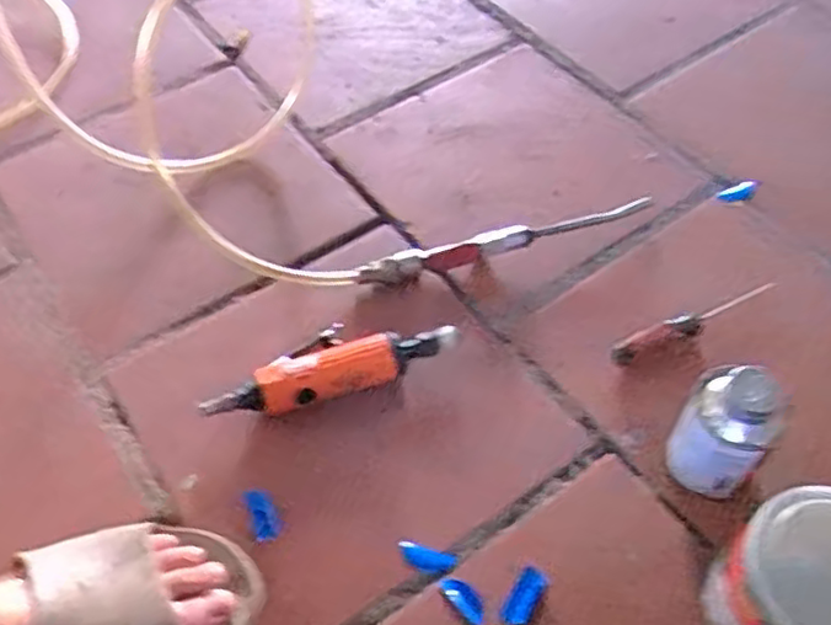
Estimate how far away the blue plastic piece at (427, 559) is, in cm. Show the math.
Edges: (397, 546), (456, 565)
Physical span across the line of sight ≈ 4.6 cm
Apparent span = √((456 - 397)² + (565 - 546)²) = 62 px
Focal length ≈ 770 px
Depth = focal length × physical span / apparent span = 770 × 4.6 / 62 = 57.1 cm
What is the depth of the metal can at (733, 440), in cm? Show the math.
Edges: (763, 366), (689, 491)
Physical span across the line of sight ≈ 10.5 cm
Apparent span = √((763 - 689)² + (491 - 366)²) = 145 px
Depth = focal length × physical span / apparent span = 770 × 10.5 / 145 = 55.8 cm
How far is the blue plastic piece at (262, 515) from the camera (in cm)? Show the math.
Edges: (254, 489), (268, 541)
Physical span across the line of sight ≈ 4.2 cm
Apparent span = √((268 - 254)² + (541 - 489)²) = 54 px
Depth = focal length × physical span / apparent span = 770 × 4.2 / 54 = 59.9 cm
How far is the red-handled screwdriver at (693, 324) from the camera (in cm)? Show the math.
Edges: (610, 352), (776, 285)
Physical span across the line of sight ≈ 15.5 cm
Apparent span = √((776 - 610)² + (352 - 285)²) = 179 px
Depth = focal length × physical span / apparent span = 770 × 15.5 / 179 = 66.7 cm
